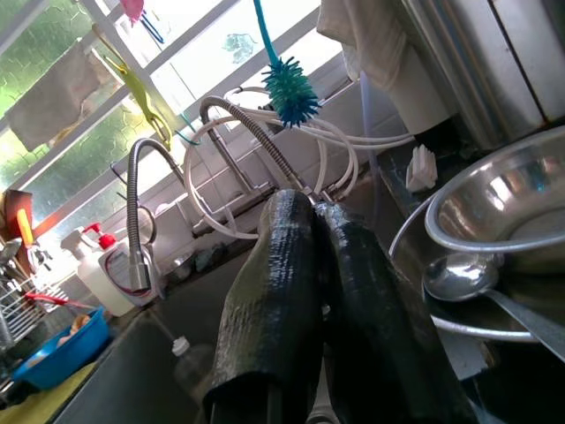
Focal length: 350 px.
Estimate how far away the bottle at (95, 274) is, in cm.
72.2
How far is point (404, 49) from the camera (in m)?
0.407
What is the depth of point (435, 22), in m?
0.309
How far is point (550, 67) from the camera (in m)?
0.298
